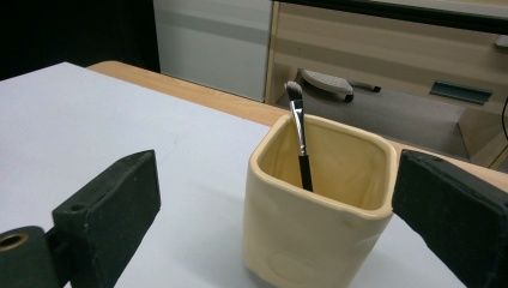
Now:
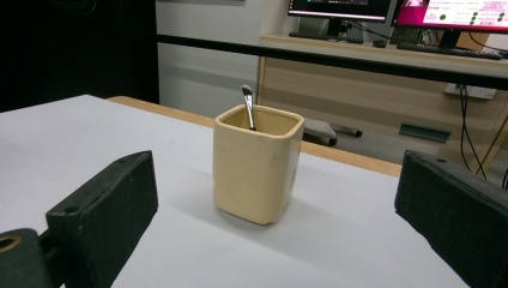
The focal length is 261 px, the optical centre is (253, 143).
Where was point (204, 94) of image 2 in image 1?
[208, 45]
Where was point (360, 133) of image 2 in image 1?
[378, 89]
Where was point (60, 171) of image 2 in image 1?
[24, 199]
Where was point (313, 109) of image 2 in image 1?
[332, 64]
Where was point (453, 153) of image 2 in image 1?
[491, 116]
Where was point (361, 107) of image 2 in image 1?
[389, 62]
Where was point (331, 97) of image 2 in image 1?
[354, 50]
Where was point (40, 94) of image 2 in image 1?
[22, 50]
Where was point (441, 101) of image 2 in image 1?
[488, 55]
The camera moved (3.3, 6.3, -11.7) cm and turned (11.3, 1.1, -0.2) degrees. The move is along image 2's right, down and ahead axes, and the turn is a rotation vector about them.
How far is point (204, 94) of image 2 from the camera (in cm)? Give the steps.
Same point in image 1: (208, 45)
Lens distortion: small
Corrected for the turn = (208, 45) rotated by (-11.3, -1.1, 0.2) degrees = (206, 100)
Shift in y = 100 - 94 = 6 px, too small to triangulate
Depth ≈ 174.6 cm
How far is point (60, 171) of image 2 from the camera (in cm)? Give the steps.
Same point in image 1: (24, 199)
Lens distortion: small
Corrected for the turn = (24, 199) rotated by (-11.3, -1.1, 0.2) degrees = (-1, 257)
Shift in y = 257 - 171 = 86 px
Pixels from centre = 257 - 143 = 114 px
Depth = (focal length × move down - pixels from centre × move ahead) / shift = (261 × 6.3 - 114 × (-11.7)) / 86 = (1644.3 - (-1333.8)) / 86 = 2978.1 / 86 = 34.6 cm
